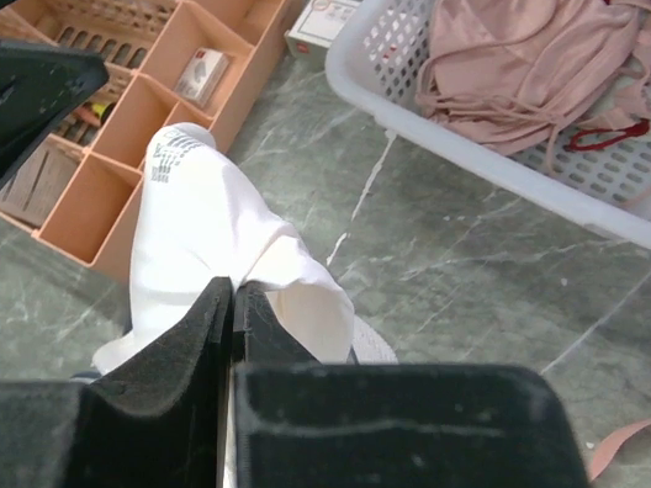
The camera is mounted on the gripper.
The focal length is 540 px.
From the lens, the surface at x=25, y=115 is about 18 cm away.
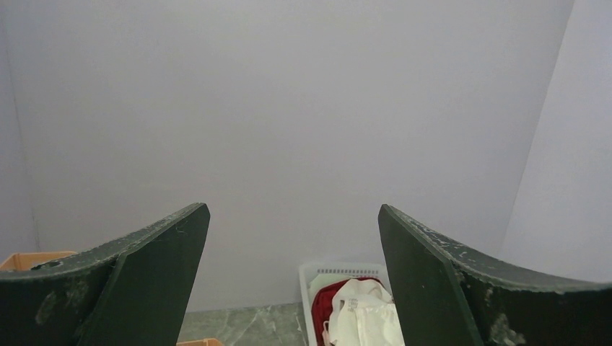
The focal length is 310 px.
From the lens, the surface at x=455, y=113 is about 78 cm away.
